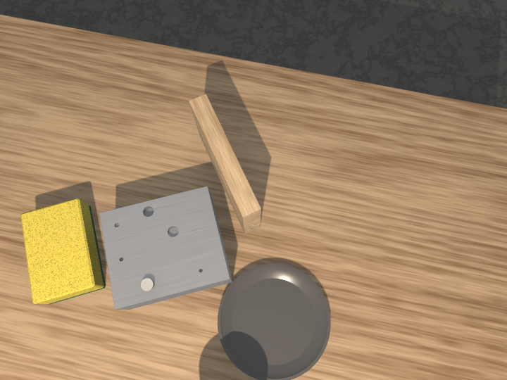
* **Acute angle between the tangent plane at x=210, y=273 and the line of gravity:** 90 degrees
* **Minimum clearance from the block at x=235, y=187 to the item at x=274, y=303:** 4 centimetres
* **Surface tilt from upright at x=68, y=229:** 90 degrees
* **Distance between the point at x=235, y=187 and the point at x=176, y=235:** 9 centimetres
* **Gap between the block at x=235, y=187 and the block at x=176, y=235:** 2 centimetres
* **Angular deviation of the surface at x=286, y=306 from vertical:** 90 degrees
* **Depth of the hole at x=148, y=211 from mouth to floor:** 1 centimetre
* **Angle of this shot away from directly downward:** 16 degrees
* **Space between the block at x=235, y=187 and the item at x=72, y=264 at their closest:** 17 centimetres
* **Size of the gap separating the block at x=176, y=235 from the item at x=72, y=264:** 2 centimetres
